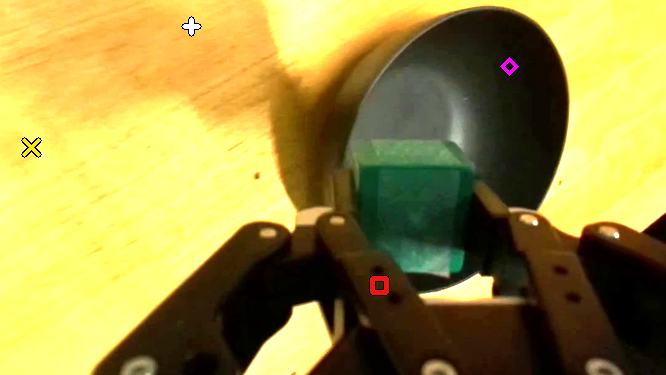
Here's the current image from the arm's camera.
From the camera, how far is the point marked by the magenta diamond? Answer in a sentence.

Seen from the camera, the point marked by the magenta diamond lies at a depth of 26.4 centimetres.

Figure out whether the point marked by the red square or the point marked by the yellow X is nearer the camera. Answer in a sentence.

Of the point marked by the yellow X and the point marked by the red square, the camera is closer to the point marked by the red square.

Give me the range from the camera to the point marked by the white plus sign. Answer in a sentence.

The point marked by the white plus sign is at a depth of 21.8 centimetres.

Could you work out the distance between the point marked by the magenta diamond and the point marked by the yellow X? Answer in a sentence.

As the crow flies, the point marked by the magenta diamond to the point marked by the yellow X is 25.4 centimetres.

